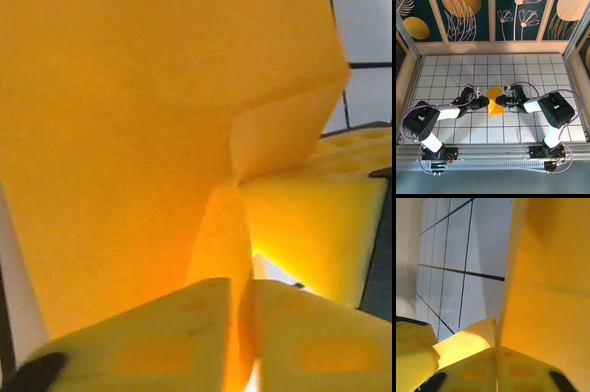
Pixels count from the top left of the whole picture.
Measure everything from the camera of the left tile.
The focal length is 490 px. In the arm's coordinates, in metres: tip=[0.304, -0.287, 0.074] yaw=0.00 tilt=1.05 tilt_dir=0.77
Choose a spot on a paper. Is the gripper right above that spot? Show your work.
Paper: pixel (124, 50)
Going straight down, the gripper lands at: (61, 277)
Offset right in the image ≈ 0.011 m
Offset up in the image ≈ 0.066 m
Image right, in the arm's axes = (cos(yaw), sin(yaw)) = (cos(0.00), sin(0.00)) = (1.000, 0.000)
Image up, in the arm's axes = (-sin(yaw), cos(yaw)) = (0.000, 1.000)
Move = offset right × image right + offset up × image up = 0.011 × (1.000, 0.000) + 0.066 × (0.000, 1.000) = (0.011, 0.066) m
Goal = tip + move = (0.304, -0.287) + (0.011, 0.066) = (0.315, -0.221) m
Distance to move = √(0.011² + 0.066²) = 0.067 m
Lined up (within 0.02 m)? 0.067 ≥ 0.02, so no
